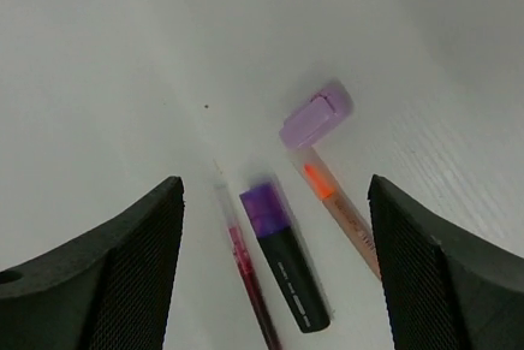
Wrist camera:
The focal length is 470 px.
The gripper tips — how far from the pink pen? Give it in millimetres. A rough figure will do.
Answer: 210 mm
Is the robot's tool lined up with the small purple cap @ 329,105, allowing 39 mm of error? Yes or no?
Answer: No
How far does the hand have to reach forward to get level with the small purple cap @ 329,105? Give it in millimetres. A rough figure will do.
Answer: 109 mm
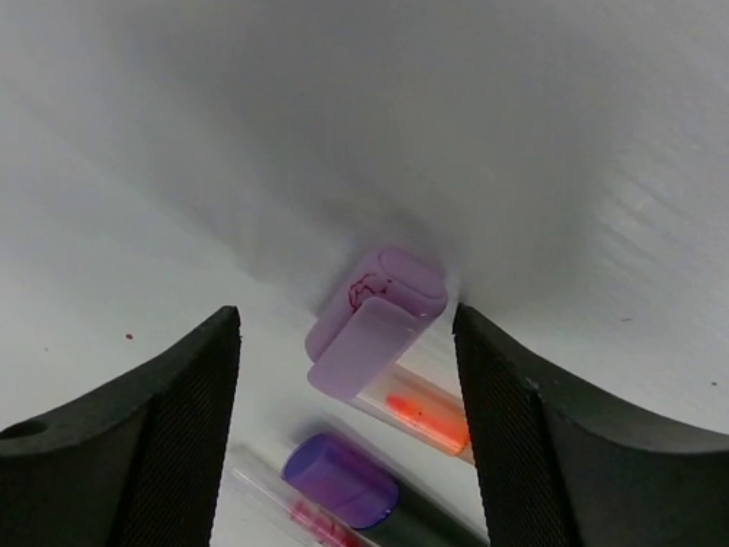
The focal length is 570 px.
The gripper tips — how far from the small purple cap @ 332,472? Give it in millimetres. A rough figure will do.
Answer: 66 mm
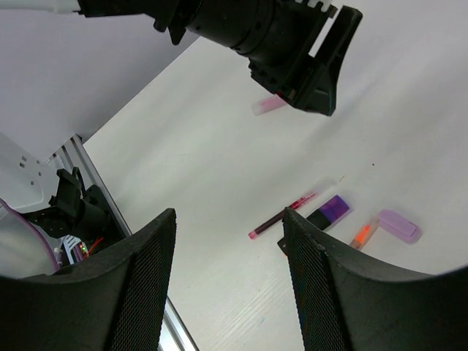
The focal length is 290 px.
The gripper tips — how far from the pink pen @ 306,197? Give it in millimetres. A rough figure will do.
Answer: 279 mm
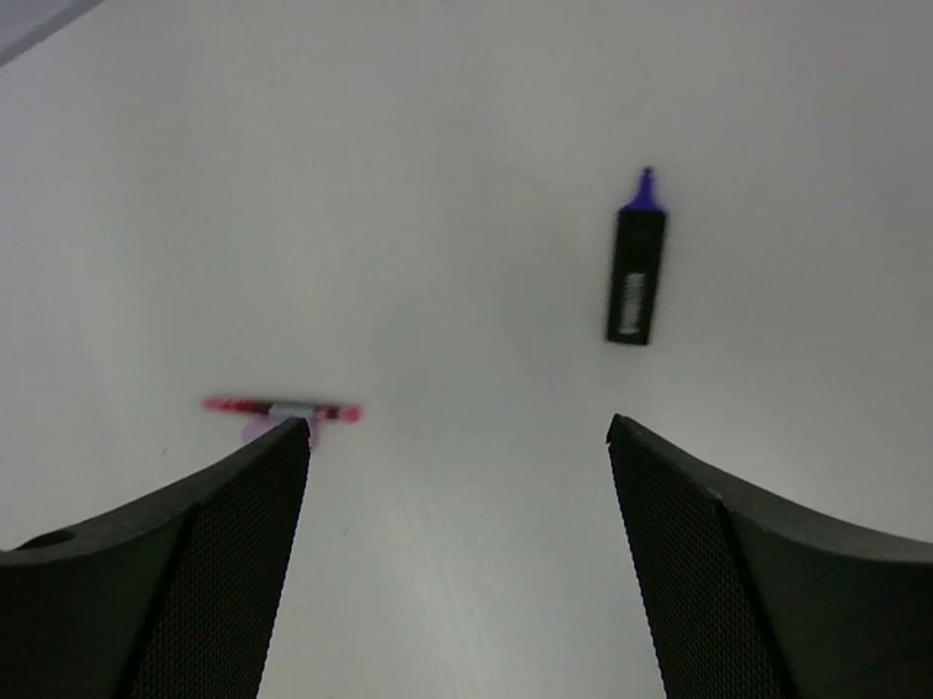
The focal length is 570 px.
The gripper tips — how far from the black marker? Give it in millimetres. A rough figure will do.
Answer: 209 mm
